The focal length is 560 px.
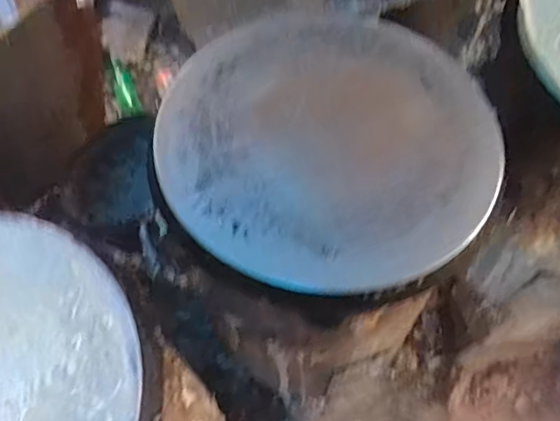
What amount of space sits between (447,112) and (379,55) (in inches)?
4.43

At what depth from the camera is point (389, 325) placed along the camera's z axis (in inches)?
33.02

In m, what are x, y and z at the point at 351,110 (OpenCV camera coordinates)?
(0.097, -0.135, 0.748)

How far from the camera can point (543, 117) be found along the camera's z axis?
678 mm

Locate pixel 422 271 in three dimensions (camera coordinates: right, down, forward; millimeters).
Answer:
(213, 91, 824)

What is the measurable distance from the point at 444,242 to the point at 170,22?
1.376 meters

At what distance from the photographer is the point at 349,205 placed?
0.823 metres

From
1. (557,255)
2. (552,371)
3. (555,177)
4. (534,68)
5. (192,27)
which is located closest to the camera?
(534,68)

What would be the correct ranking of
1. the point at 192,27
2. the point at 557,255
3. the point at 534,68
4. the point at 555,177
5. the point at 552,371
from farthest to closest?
the point at 192,27 → the point at 552,371 → the point at 557,255 → the point at 555,177 → the point at 534,68

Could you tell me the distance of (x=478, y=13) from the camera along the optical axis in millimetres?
958

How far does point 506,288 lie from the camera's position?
95.7 centimetres

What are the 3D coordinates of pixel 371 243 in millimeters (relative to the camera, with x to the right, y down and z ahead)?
(139, 49, 836)

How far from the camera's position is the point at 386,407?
124.8cm

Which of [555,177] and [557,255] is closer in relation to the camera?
[555,177]

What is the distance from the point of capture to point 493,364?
1.259m

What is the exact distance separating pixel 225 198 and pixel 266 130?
0.387 feet

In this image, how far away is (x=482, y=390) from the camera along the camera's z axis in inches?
49.27

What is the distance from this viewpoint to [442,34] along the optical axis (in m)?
1.051

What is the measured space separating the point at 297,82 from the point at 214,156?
0.156 meters

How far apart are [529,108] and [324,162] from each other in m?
0.278

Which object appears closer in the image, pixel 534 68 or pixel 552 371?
pixel 534 68

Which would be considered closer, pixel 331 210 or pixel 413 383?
pixel 331 210

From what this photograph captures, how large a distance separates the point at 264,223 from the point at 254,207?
31mm
